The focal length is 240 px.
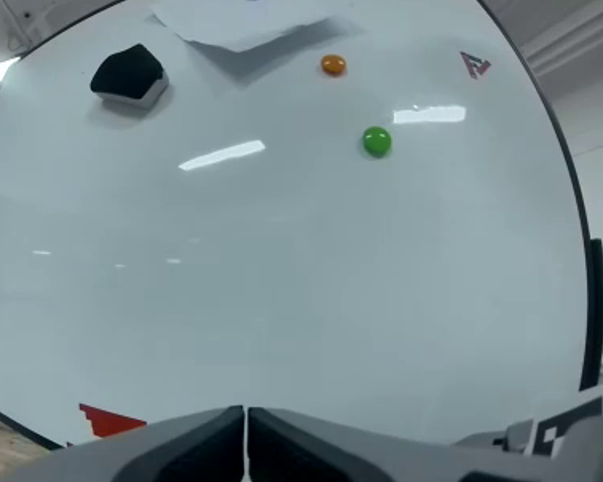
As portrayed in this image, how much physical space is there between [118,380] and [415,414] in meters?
0.328

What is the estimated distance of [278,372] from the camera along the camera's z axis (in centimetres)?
20.6

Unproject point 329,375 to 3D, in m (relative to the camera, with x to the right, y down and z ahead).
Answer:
(0.031, 0.125, 0.208)

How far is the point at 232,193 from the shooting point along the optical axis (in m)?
0.244

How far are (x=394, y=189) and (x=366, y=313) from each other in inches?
5.06

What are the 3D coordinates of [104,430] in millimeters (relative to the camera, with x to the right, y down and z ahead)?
(-233, 226, 171)

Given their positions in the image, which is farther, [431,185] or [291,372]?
[431,185]

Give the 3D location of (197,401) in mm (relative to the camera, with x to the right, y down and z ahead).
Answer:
(-101, 162, 193)

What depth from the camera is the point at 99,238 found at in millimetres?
227

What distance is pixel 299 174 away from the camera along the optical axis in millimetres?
251

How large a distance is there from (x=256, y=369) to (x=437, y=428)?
205mm

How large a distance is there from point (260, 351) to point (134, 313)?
0.475 feet

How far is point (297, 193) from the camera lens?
0.246m

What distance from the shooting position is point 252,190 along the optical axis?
24.5cm

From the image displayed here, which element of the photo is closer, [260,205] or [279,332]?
[279,332]

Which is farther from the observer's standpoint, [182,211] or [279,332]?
[182,211]

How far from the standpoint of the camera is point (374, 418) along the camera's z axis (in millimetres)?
200

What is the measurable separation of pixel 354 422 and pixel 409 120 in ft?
1.079

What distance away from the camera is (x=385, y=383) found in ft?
0.684

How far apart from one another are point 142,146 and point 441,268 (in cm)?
36.2

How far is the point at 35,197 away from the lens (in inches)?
9.34
